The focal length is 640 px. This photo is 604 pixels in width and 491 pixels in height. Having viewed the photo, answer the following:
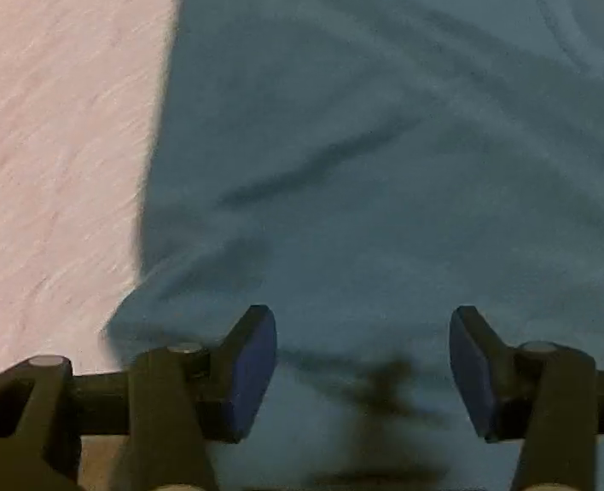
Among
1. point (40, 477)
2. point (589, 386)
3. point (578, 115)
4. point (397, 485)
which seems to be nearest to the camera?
point (40, 477)

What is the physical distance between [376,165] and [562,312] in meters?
0.089

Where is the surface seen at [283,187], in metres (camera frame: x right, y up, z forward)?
(-0.006, 0.020, 0.221)

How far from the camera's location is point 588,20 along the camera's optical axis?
27.1 cm

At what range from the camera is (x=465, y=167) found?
23.6cm

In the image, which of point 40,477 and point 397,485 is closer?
point 40,477

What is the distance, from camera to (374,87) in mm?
238

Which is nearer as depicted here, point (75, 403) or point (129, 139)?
point (75, 403)

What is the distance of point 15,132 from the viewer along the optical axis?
0.219 meters

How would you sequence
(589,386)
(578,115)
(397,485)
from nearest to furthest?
(589,386) < (397,485) < (578,115)

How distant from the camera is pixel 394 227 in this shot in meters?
0.224

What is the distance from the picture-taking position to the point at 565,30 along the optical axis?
261mm

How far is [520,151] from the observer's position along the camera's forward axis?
242mm

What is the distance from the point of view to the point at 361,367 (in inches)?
8.10

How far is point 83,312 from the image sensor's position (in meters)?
0.202

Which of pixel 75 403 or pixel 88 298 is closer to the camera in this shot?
pixel 75 403

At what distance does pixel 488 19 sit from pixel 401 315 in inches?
5.42

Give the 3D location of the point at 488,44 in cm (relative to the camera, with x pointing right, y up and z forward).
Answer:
(7.8, 8.5, 25.2)

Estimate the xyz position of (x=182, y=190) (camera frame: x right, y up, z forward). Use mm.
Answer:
(-41, 18, 216)

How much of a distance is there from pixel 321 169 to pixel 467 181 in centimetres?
5.7

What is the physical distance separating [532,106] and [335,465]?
0.164m

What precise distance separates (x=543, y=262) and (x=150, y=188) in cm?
14.7

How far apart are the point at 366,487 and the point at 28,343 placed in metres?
0.118
